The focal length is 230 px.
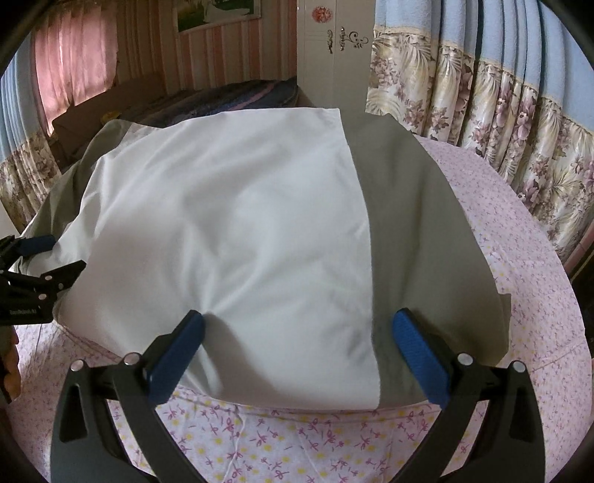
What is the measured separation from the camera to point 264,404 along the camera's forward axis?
9.0cm

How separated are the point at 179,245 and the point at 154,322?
0.174 ft

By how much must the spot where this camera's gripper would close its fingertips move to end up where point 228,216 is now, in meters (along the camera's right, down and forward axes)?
(-0.048, -0.055, 0.021)

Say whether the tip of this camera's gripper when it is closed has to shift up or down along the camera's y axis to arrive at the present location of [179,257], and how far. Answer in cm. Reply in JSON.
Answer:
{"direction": "up", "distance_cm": 2.8}

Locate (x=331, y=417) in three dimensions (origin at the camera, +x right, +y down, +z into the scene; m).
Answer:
(0.018, 0.093, 0.097)

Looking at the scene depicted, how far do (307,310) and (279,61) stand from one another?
3.222 m

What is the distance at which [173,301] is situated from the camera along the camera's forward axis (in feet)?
0.373

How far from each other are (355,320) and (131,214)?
0.191 metres

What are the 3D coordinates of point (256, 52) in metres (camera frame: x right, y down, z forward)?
(-0.541, -2.494, 2.172)

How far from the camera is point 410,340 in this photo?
3.31 inches

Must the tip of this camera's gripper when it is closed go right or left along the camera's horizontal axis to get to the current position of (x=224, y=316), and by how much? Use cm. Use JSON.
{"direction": "left", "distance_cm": 3.8}

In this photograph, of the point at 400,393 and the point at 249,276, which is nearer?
the point at 400,393

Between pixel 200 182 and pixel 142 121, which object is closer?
pixel 200 182

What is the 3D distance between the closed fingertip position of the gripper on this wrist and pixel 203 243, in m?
0.071

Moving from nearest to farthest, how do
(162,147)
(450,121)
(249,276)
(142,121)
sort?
(249,276), (162,147), (450,121), (142,121)

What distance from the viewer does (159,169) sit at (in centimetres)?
19.6

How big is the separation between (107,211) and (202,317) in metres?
0.170

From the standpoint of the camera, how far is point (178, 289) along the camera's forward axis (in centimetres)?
11.8

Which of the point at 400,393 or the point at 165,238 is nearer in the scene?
the point at 400,393

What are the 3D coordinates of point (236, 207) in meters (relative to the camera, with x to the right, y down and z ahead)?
(-0.043, -0.026, 0.156)

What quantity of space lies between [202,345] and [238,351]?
0.019 m

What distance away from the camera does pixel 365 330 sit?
3.95 inches

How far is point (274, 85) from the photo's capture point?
2.024m

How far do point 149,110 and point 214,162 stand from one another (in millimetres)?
2507

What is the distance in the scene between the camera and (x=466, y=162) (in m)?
0.323

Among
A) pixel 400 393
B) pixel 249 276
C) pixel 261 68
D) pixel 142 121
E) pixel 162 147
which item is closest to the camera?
pixel 400 393

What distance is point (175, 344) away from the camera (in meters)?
0.075
